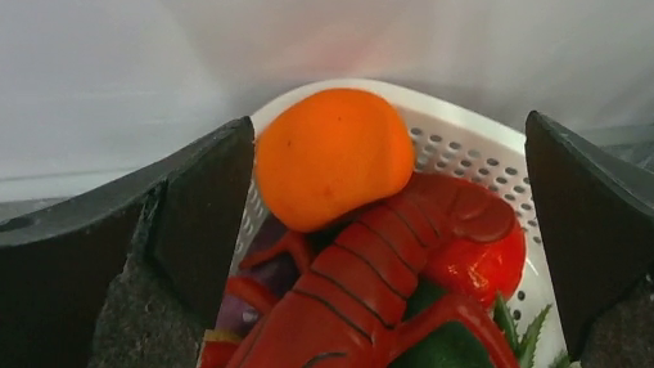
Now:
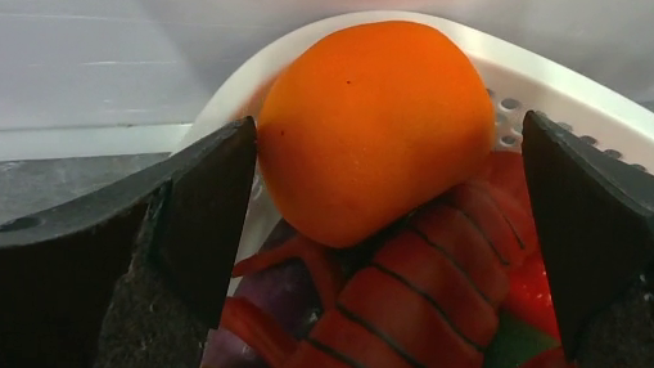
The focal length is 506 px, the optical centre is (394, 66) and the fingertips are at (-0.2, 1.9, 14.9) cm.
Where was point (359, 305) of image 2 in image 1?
[325, 269]
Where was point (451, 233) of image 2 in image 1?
[386, 225]
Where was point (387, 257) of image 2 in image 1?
[343, 239]
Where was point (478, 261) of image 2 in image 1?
[405, 243]
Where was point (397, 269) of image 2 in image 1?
[350, 247]
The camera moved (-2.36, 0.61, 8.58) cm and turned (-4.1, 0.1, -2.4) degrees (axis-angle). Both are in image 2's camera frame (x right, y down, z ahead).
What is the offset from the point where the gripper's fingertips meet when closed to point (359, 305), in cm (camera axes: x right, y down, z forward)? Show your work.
In image 1: (325, 269)
Lens distortion: small
Without the rotation = (325, 269) rotated by (4.1, -0.1, 2.4) degrees = (318, 225)
Parallax in y = 225 - 305 = -80 px
Pixels from centre = 225 - 66 = 159 px
Depth = (focal length * move down - pixels from centre * move ahead) / parallax = (506 * 0.61 - 159 * 8.58) / (-80) = (308.66 - 1364.22) / (-80) = -1055.56 / (-80) = 13.2 cm
Right of the camera = (x - centre x) * depth / focal length = (359 - 394) * 13.2 / 506 = -0.9 cm
Down from the camera = (y - centre y) * depth / focal length = (305 - 66) * 13.2 / 506 = 6.2 cm
Offset = (right, down, depth) - fingertips = (-0.9, 6.2, 13.2) - (-0.2, 1.9, 14.9) = (-0.7, 4.3, -1.7) cm
Is that point where the fingertips would close? maybe
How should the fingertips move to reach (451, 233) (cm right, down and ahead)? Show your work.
In image 1: (386, 225)
Lens distortion: small
Without the rotation = (386, 225) rotated by (4.1, -0.1, 2.4) degrees = (380, 186)
Parallax in x = 380 - 451 = -71 px
Pixels from centre = 380 - 394 = -14 px
Depth = (focal length * move right - pixels from centre * move ahead) / parallax = (506 * (-2.36) - (-14) * 8.58) / (-71) = (-1194.16 - (-120.12)) / (-71) = -1074.04 / (-71) = 15.1 cm
Right of the camera = (x - centre x) * depth / focal length = (451 - 394) * 15.1 / 506 = 1.7 cm
Down from the camera = (y - centre y) * depth / focal length = (233 - 66) * 15.1 / 506 = 5.0 cm
Offset = (right, down, depth) - fingertips = (1.7, 5.0, 15.1) - (-0.2, 1.9, 14.9) = (1.9, 3.1, 0.2) cm
Is that point where the fingertips would close? no
